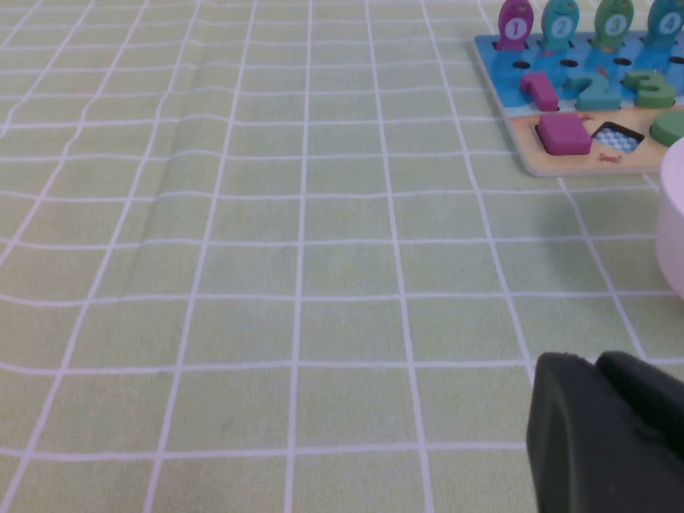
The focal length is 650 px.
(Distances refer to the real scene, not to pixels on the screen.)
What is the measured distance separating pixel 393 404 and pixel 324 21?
1.419 ft

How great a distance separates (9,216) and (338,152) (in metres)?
0.205

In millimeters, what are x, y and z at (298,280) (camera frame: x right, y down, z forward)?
(-24, 9, 336)

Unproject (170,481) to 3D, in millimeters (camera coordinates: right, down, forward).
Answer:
(-67, 84, 251)

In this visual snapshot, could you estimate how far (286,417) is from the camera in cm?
27.1

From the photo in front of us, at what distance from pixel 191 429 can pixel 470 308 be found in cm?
14.1

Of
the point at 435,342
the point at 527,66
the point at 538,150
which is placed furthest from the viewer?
the point at 527,66

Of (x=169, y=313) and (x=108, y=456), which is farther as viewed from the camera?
(x=169, y=313)

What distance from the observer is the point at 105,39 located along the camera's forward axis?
1.936ft

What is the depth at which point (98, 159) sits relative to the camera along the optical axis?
1.426 ft

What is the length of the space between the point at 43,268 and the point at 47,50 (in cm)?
30.8

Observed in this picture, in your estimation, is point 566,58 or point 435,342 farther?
point 566,58

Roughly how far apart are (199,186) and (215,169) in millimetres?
20

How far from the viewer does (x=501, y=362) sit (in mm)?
290

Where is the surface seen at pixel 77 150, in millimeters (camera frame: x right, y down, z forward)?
(-181, -77, 445)

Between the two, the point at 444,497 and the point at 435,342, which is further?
the point at 435,342

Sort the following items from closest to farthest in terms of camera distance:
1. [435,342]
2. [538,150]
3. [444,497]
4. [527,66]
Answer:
[444,497] < [435,342] < [538,150] < [527,66]

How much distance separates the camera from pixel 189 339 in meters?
0.308

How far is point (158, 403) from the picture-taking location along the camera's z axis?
279mm

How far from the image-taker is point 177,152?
435 mm

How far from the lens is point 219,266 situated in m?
0.347

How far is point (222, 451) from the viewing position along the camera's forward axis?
0.852ft

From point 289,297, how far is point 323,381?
0.187 feet
